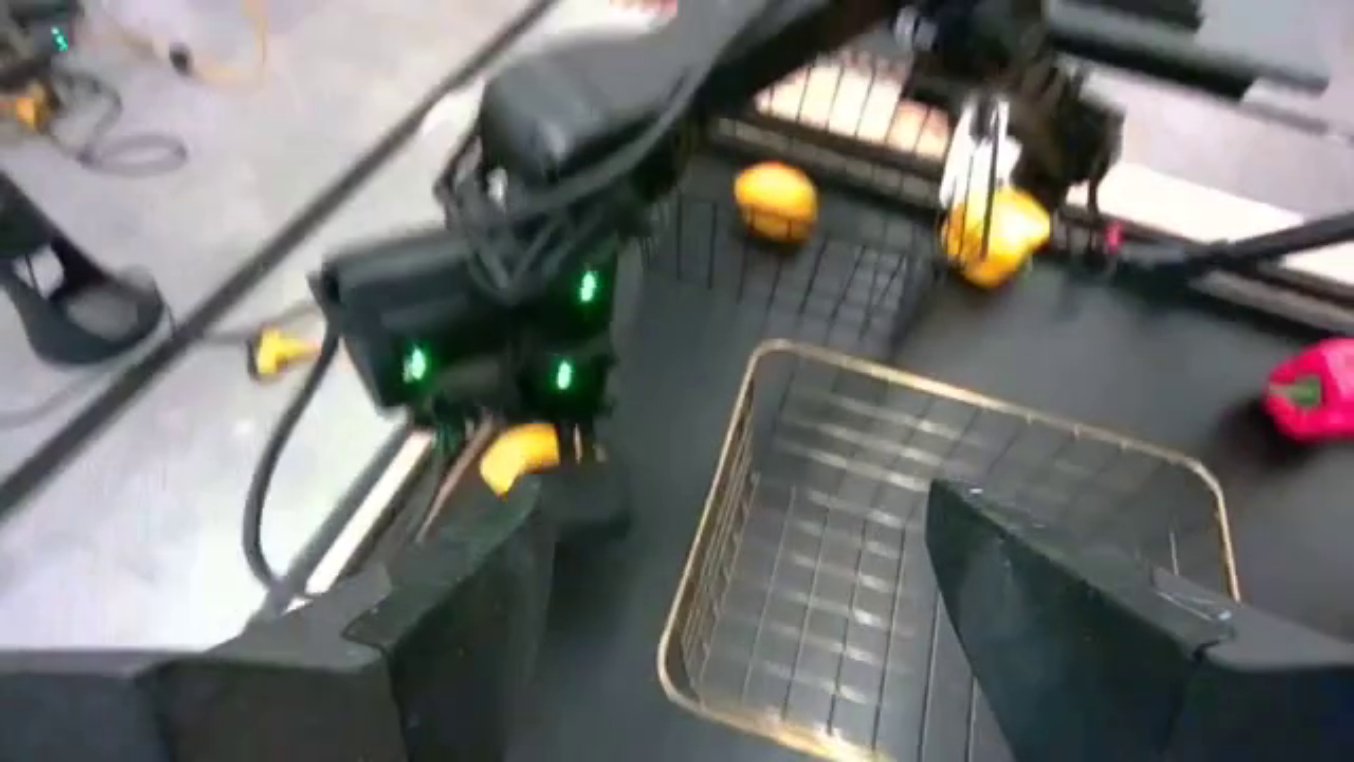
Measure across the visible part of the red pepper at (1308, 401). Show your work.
True size: about 7.4 cm
Edges: (1308, 350), (1308, 441)
Size in pixels = 441 - 350 = 91 px
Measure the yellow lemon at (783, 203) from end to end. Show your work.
True size: about 7.3 cm
Edges: (737, 203), (817, 203)
Size in pixels = 817 - 737 = 80 px
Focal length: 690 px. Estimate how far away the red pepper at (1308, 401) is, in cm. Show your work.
Depth = focal length * true size / size in pixels = 690 * 7.4 / 91 = 56.1 cm
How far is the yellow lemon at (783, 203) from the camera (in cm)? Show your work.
Depth = focal length * true size / size in pixels = 690 * 7.3 / 80 = 63.0 cm
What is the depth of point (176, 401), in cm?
141.3
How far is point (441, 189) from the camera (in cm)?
30.3
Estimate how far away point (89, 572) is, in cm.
121.5
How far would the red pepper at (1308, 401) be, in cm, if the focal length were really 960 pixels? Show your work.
Depth = focal length * true size / size in pixels = 960 * 7.4 / 91 = 78.1 cm
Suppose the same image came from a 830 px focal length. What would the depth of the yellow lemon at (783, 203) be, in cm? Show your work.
Depth = focal length * true size / size in pixels = 830 * 7.3 / 80 = 75.7 cm
